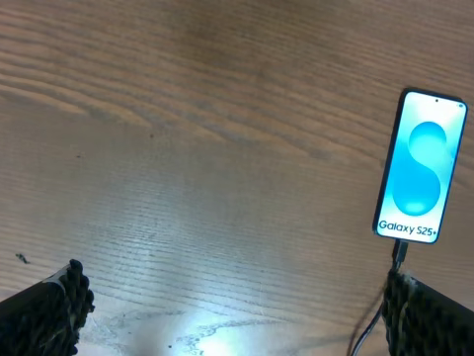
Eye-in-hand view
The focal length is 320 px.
Estimate the physical length of the phone from the picture. No need to be exact. Tell me briefly.

Around 158 millimetres, longest side.

distance from camera to the phone? No need to be exact. Tell me briefly.

The phone sits about 337 millimetres away.

